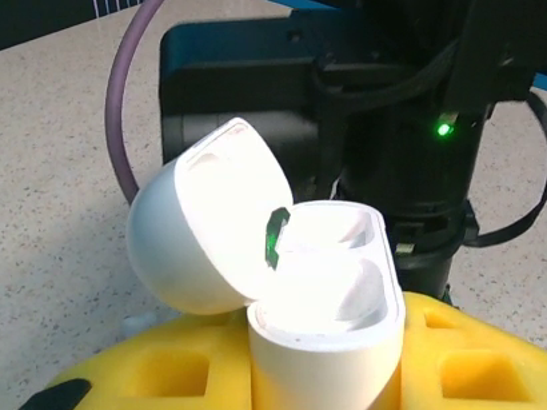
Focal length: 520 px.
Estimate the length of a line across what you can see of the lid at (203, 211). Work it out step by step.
Real size ≈ 2.1 cm
Endpoints: (169, 164), (263, 294)
Size in the image = √((263 − 169)² + (294 − 164)²) = 160 px
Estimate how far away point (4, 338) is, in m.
0.324
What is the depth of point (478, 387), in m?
0.068
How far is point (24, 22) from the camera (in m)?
0.648
